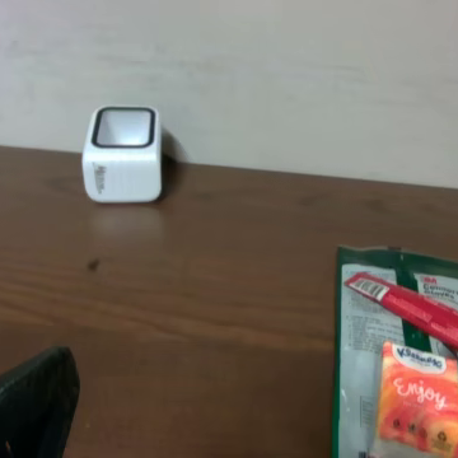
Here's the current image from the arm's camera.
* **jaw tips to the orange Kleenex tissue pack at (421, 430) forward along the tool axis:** 9 cm
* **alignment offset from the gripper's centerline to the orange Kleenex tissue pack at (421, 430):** 8 cm to the right and 12 cm down
